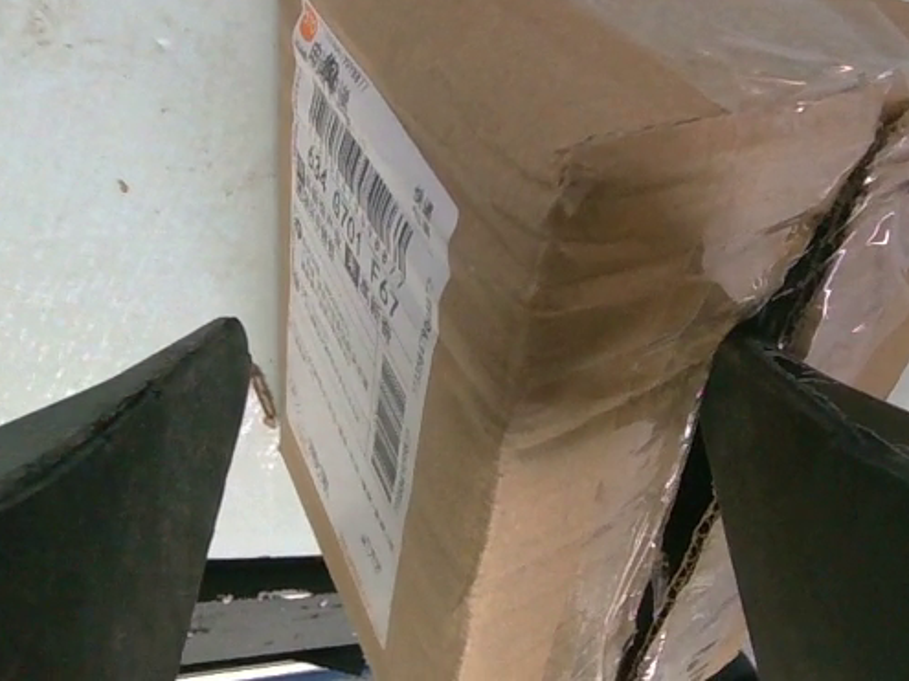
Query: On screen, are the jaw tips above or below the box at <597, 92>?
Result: In the 2D image, the jaw tips are below the box at <597, 92>.
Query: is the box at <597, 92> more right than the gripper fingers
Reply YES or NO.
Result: YES.
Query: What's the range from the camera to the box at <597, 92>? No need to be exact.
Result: Looks like 4 in.
